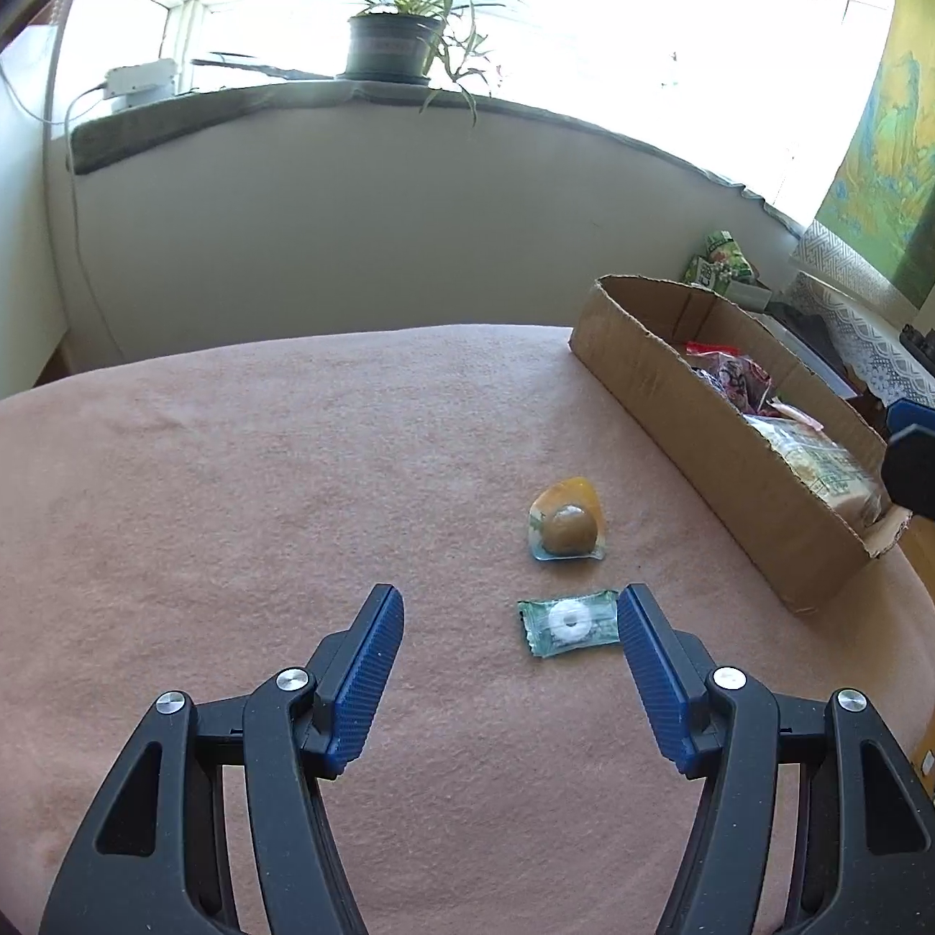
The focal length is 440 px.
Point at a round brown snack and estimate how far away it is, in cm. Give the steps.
Position in the image: (569, 531)
Opposite edges: (541, 530), (598, 530)
Span in the image = 598 - 541 = 57 px
Physical span: about 2.6 cm
Depth = focal length * physical span / span in the image = 440 * 2.6 / 57 = 20.1 cm
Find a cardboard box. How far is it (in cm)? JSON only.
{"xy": [808, 553], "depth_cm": 18.7}
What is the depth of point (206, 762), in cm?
5.7
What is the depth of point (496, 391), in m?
0.273
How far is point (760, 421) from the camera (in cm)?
25.6
